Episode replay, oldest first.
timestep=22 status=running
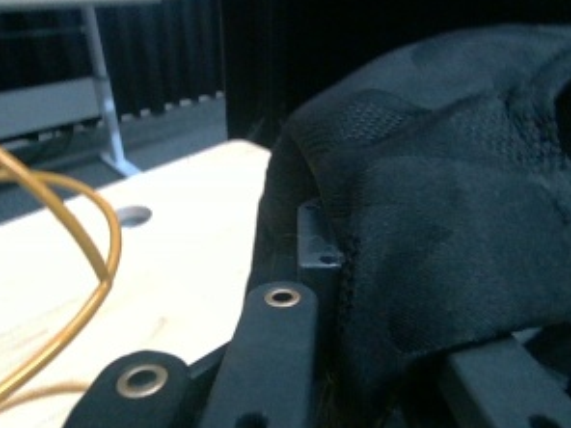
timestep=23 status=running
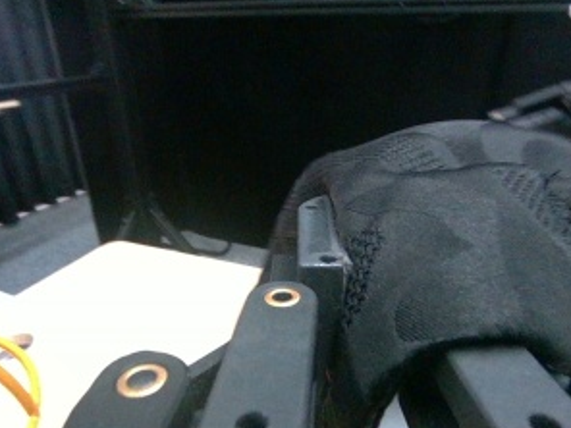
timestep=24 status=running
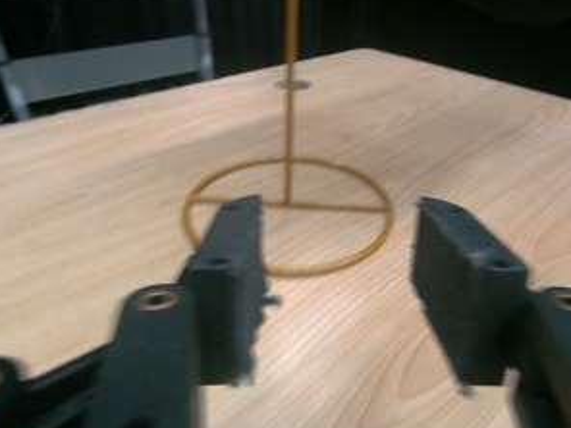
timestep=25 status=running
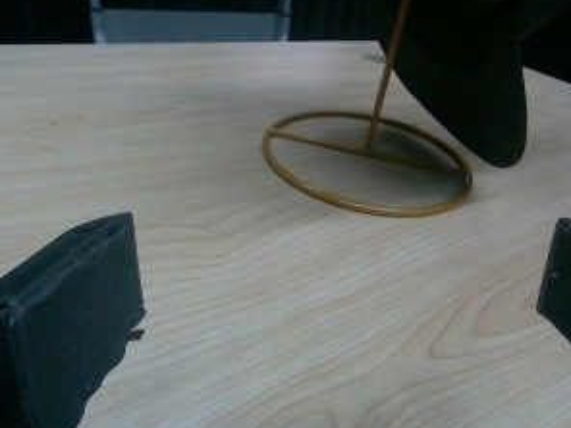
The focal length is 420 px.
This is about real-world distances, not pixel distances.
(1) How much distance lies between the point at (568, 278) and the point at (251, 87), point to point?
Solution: About 15.0 inches.
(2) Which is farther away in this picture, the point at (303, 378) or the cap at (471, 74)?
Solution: The cap at (471, 74).
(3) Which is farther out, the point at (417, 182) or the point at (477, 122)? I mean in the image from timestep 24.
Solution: The point at (477, 122).
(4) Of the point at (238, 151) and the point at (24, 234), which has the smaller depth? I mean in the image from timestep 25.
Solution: The point at (24, 234).
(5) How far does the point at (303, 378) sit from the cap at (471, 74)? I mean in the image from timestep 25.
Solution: About 7.2 inches.
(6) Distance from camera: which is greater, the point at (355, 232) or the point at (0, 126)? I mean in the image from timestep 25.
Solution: The point at (0, 126).
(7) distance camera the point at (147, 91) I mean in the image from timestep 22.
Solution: About 91.9 inches.
